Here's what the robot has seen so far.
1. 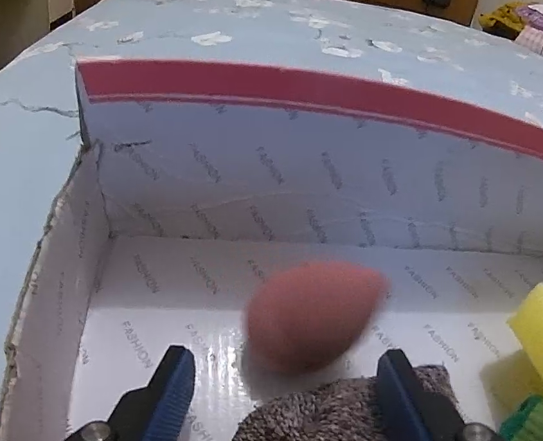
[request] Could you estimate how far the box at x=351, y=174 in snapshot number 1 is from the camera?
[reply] 16.8 cm
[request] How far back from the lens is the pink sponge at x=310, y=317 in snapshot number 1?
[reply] 12.3 cm
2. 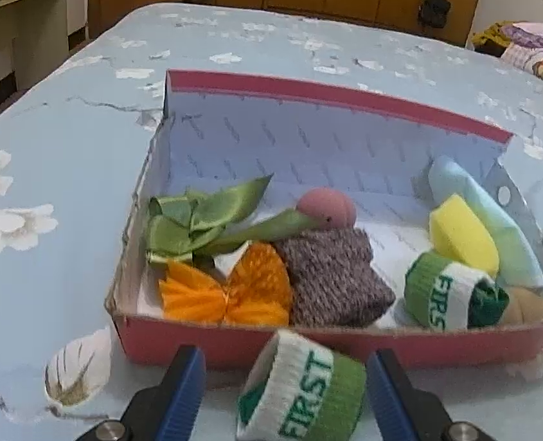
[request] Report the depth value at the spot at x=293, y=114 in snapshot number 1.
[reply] 14.3 cm
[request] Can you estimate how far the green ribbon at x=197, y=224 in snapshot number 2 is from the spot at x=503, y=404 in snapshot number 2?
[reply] 22.7 cm
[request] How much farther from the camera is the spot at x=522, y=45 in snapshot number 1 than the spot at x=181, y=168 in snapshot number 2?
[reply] 88.0 cm
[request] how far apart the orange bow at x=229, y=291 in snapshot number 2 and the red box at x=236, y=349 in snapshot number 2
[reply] 3.5 cm
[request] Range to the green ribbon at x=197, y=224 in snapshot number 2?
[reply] 24.6 cm
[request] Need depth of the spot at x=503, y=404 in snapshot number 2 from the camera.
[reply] 19.5 cm
